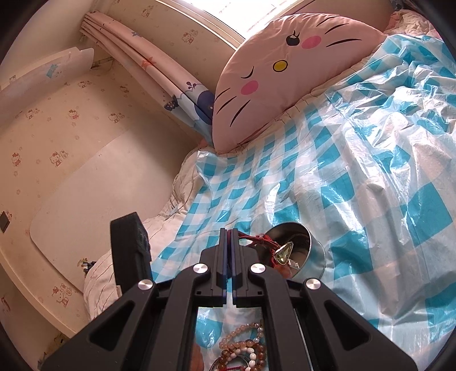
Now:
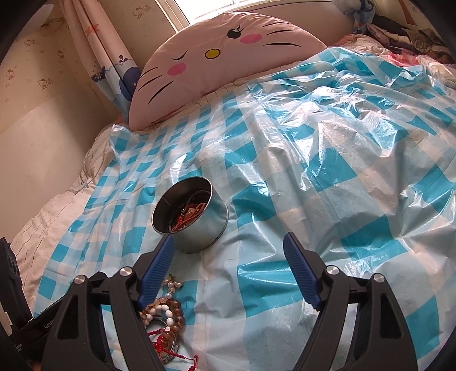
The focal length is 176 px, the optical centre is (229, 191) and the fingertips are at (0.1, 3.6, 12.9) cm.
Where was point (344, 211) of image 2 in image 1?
[436, 269]
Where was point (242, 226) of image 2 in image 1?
[338, 279]
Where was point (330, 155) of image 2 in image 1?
[428, 194]
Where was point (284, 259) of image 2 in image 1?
[372, 319]
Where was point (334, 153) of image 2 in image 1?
[432, 191]
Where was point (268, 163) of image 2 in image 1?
[367, 206]
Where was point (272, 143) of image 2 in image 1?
[369, 179]
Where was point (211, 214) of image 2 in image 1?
[308, 262]
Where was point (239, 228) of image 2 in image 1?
[335, 281]
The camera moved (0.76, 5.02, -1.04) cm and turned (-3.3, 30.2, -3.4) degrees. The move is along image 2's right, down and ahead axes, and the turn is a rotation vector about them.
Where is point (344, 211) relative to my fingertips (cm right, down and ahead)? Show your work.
In image 1: (436, 269)
Lens distortion: too large to triangulate
Depth by eye ≈ 14.4 cm
Right of the camera ≈ 11.3 cm
Down from the camera ≈ 1.9 cm
Offset = (right, down, depth) − fingertips = (11.3, 1.9, 14.4) − (0.1, 3.6, 12.9) = (11.2, -1.7, 1.5) cm
Between the fingers? no
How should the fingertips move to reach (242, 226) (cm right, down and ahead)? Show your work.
In image 1: (338, 279)
Lens distortion: too large to triangulate
Depth by eye ≈ 20.6 cm
Right of the camera = (x − centre x) × depth / focal length = (242 − 229) × 20.6 / 176 = 1.5 cm
Down from the camera = (y − centre y) × depth / focal length = (226 − 191) × 20.6 / 176 = 4.1 cm
Offset = (right, down, depth) − fingertips = (1.5, 4.1, 20.6) − (0.1, 3.6, 12.9) = (1.4, 0.5, 7.7) cm
Between the fingers? no
